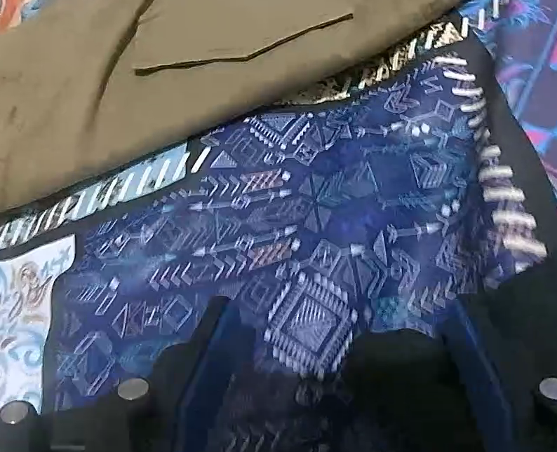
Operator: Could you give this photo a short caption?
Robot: A gripper hovers over a patterned patchwork fabric with a piece of khaki clothing lying on it.
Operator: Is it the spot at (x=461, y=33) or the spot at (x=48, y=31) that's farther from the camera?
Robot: Given the spot at (x=461, y=33) and the spot at (x=48, y=31), the farther one from the lens is the spot at (x=48, y=31).
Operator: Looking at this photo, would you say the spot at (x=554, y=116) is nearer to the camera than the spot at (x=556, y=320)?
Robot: Nope.
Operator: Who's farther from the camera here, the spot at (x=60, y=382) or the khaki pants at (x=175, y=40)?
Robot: Comparing the khaki pants at (x=175, y=40) and the spot at (x=60, y=382), the more distant object is the khaki pants at (x=175, y=40).
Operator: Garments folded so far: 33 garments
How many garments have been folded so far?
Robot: 33 garments
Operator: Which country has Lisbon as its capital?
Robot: Portugal
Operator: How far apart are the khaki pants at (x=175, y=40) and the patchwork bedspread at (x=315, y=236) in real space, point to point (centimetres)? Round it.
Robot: Straight-line distance, the khaki pants at (x=175, y=40) to the patchwork bedspread at (x=315, y=236): 13 centimetres.
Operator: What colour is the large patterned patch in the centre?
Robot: Dark blue with pale markings
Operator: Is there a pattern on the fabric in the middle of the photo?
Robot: Yes, the fabric is covered in a geometric pattern.
